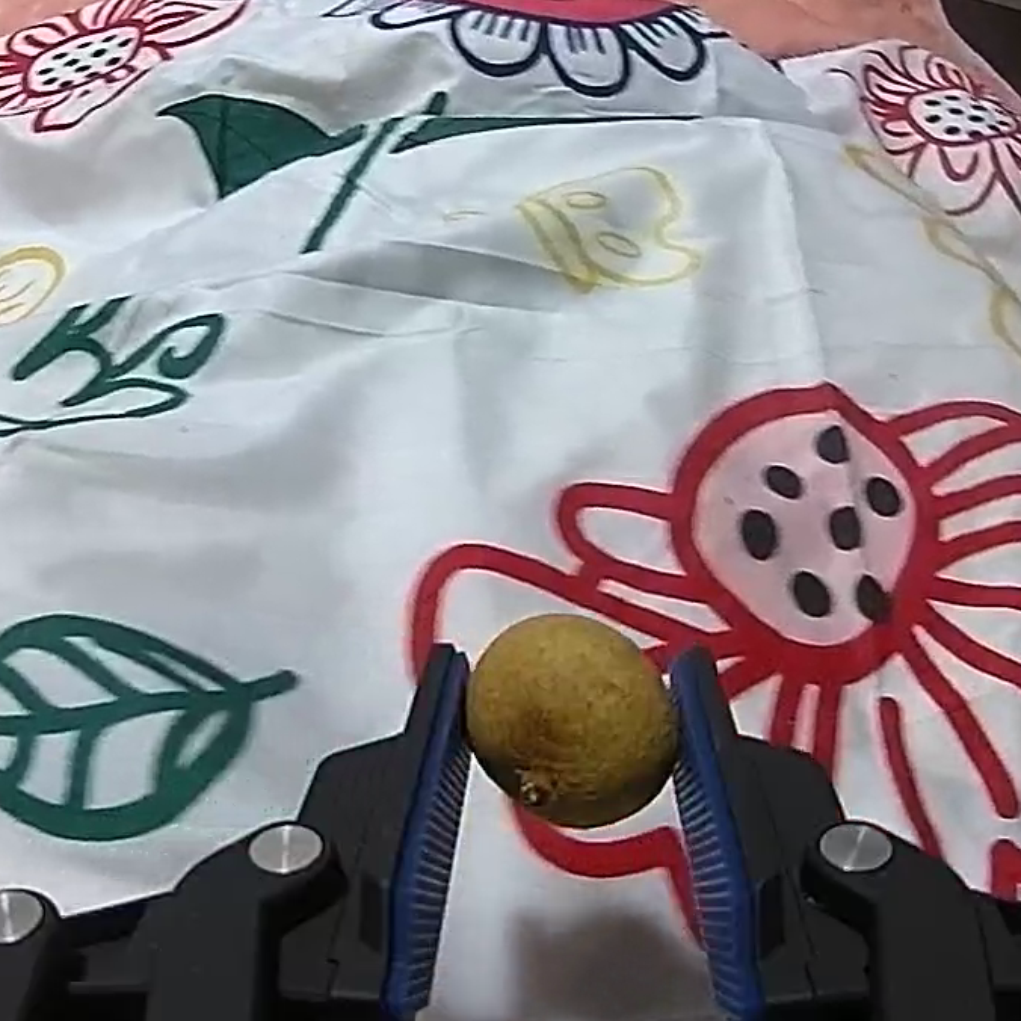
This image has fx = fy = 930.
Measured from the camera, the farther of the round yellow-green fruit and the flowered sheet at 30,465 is the flowered sheet.
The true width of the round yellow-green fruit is 2.8 cm.
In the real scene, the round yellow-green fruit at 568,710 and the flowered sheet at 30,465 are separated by 13.2 cm, point to point.
